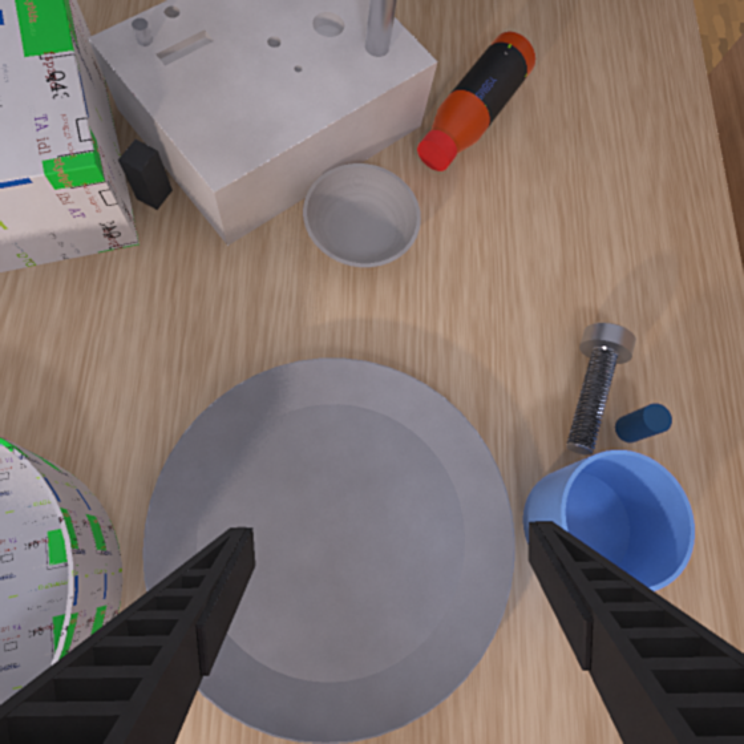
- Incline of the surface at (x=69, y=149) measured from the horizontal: 0°
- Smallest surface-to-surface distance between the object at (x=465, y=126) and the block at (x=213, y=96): 0.010 metres
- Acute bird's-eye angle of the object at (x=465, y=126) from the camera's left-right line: 56°
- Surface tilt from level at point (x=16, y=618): 0°
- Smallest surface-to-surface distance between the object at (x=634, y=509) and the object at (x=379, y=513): 0.013 metres
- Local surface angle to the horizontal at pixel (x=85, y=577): 88°
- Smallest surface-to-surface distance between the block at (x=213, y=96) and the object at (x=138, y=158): 0.007 metres
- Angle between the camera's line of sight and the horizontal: 72°
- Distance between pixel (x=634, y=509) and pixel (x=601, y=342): 0.122 metres
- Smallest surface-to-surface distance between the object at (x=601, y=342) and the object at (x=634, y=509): 0.007 metres
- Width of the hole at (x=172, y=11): 0.011 metres
